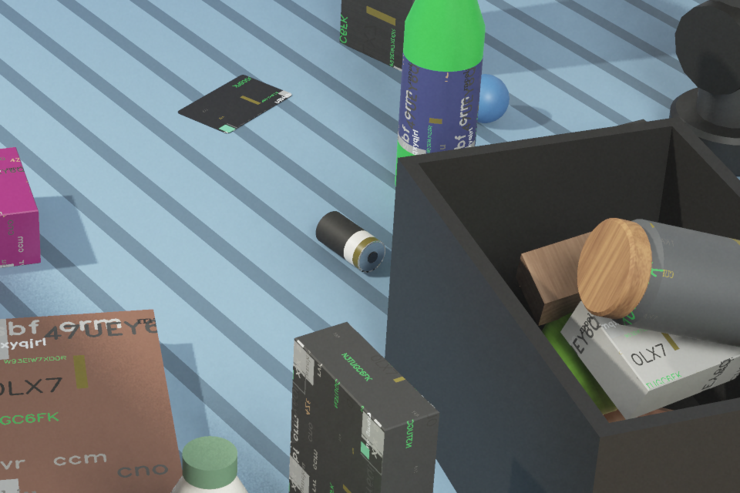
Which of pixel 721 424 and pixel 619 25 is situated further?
pixel 619 25

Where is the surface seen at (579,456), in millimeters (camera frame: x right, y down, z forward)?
(113, 113, 1149)

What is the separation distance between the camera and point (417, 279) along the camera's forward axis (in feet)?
4.438

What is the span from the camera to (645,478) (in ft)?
3.768

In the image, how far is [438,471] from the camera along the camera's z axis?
1.360m

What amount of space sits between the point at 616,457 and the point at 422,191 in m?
0.258

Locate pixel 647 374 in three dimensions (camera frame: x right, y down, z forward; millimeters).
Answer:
(163, 75, 1253)

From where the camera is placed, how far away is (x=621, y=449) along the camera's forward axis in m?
1.130

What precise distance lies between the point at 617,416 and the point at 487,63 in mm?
543

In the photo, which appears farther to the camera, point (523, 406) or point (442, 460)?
point (442, 460)

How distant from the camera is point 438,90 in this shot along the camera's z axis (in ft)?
5.183

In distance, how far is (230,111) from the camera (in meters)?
1.738

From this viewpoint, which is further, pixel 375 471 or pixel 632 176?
pixel 632 176

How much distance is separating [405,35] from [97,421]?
0.408 m

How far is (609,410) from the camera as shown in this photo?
132.9 cm

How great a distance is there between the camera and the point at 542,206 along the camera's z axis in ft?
4.604

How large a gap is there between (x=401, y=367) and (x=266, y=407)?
0.307 ft
